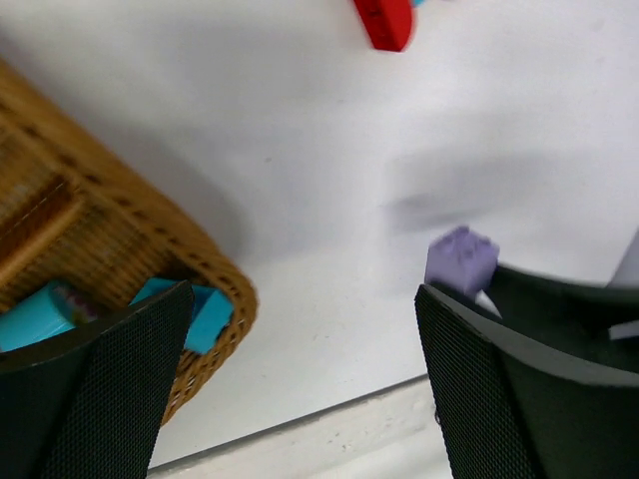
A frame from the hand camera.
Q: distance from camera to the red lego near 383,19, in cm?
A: It's about 22.9 cm away.
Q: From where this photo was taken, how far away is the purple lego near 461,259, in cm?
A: 24.2 cm or so.
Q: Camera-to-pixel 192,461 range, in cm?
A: About 36.3 cm.
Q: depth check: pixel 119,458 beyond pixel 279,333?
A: No
